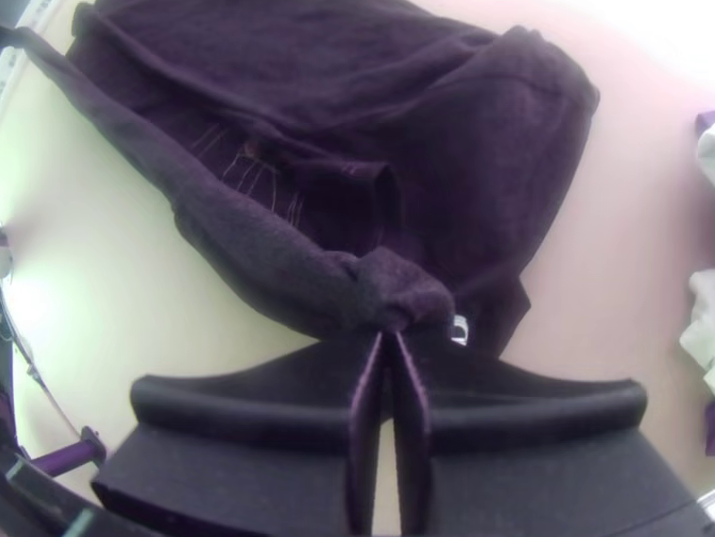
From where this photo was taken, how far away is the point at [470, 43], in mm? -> About 199 mm
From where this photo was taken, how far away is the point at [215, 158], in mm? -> About 265 mm
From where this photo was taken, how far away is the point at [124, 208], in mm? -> About 300 mm
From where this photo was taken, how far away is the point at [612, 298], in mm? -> About 204 mm
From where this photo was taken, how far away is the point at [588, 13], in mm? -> About 197 mm
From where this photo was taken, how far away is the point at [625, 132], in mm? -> About 197 mm
